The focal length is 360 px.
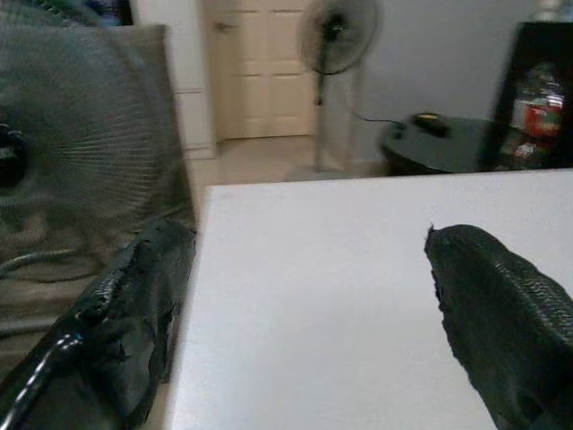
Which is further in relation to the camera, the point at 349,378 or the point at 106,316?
the point at 349,378

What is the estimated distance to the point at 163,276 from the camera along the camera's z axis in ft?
0.256

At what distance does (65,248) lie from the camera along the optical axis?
62.4cm

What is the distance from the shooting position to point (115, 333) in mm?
61

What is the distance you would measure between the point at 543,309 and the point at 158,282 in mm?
72

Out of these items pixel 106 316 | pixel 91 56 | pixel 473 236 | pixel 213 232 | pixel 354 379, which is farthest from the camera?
pixel 91 56

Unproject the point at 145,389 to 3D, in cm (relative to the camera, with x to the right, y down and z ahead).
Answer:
(-2.7, 3.4, 6.9)

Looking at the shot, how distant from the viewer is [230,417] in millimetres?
222

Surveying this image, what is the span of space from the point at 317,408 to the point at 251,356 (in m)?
0.058

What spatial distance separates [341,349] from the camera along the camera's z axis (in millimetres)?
263

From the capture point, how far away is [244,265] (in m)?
0.332

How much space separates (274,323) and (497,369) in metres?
0.223

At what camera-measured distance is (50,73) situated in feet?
1.513

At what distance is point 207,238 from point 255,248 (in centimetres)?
5.0

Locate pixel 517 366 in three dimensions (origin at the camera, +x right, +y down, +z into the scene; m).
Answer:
(0.042, 0.028, 0.066)

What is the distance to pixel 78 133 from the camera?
0.497 m

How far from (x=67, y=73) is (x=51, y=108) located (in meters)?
0.051

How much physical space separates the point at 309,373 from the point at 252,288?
89 millimetres

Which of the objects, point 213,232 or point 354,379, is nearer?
point 354,379

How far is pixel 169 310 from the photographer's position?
0.270 ft

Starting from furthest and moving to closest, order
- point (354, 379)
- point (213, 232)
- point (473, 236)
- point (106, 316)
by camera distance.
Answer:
point (213, 232) → point (354, 379) → point (473, 236) → point (106, 316)

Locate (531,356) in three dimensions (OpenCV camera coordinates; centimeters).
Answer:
(4.2, 2.5, 6.2)
